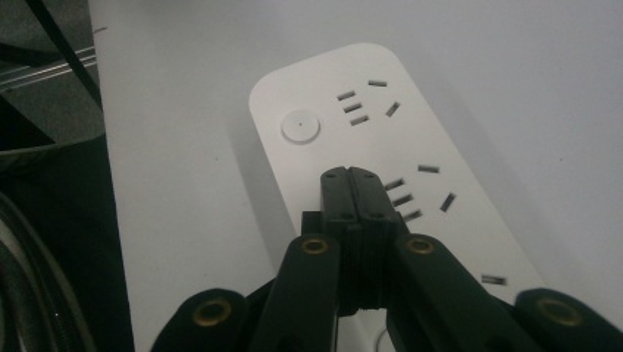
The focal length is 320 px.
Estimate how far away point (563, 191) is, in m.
0.14
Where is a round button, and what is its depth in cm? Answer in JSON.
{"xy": [301, 126], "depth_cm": 12.5}
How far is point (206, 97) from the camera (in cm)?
17.3
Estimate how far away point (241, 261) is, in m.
0.14
